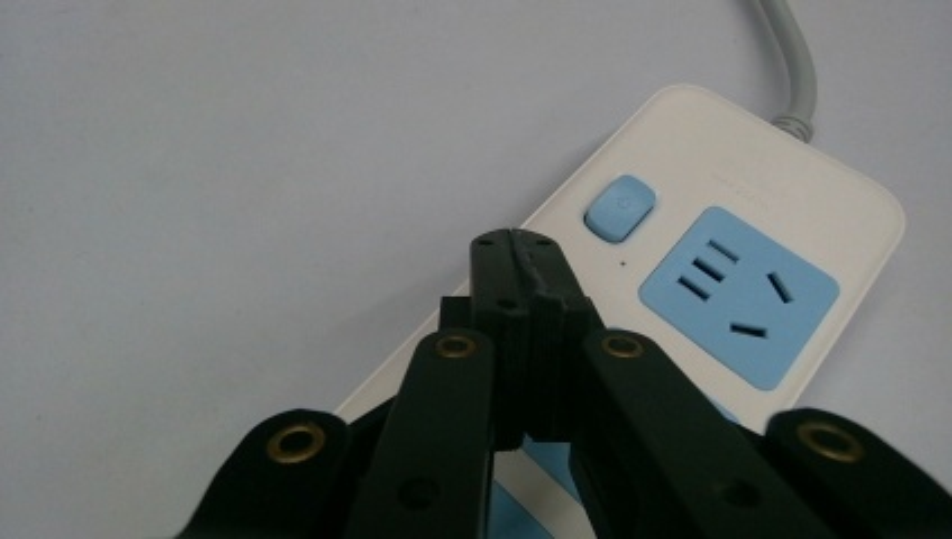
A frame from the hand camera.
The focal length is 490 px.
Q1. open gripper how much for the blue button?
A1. About 12 mm.

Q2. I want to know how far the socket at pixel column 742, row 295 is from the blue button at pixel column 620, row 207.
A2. About 34 mm.

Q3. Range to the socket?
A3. About 110 mm.

